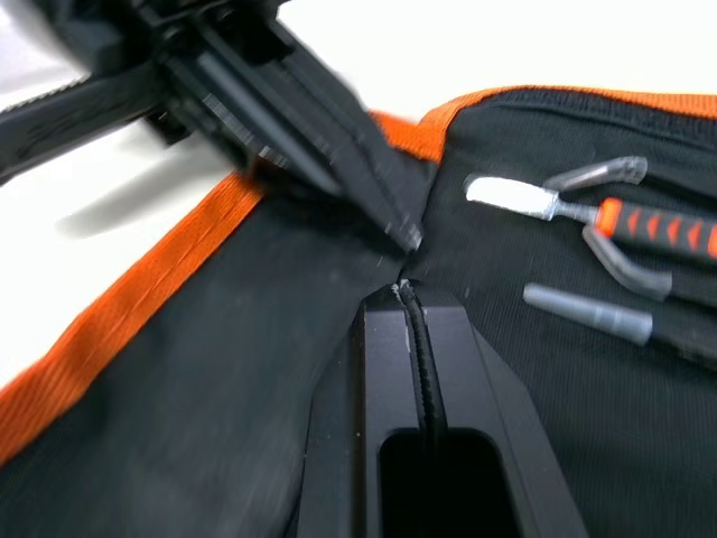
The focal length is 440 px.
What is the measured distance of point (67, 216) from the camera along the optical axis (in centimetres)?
11.2

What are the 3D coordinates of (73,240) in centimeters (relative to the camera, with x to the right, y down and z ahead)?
(-7.0, -0.6, 10.7)

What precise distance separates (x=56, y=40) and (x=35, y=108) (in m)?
0.018

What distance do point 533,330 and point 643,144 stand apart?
65mm

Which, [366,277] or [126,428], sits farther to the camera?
[366,277]

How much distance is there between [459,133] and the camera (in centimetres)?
12.8

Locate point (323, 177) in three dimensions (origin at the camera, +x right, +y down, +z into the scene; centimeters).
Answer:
(-0.8, -2.0, 9.8)

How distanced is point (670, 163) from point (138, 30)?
0.135 m

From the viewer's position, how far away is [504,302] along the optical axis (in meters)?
0.102

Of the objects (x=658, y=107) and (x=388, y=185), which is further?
(x=658, y=107)

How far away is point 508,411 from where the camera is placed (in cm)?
6.1

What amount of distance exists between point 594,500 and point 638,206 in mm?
69

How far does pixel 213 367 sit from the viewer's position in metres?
0.096

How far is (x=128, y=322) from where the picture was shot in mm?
98

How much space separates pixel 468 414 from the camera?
0.192 feet

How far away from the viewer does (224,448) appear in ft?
0.282

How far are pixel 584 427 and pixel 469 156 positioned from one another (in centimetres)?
7.6

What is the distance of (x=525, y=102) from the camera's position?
12.8 cm

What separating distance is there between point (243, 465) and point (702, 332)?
0.328 ft

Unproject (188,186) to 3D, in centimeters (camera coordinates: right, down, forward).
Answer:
(-4.6, -2.2, 11.9)

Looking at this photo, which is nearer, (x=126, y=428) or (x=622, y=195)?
(x=126, y=428)
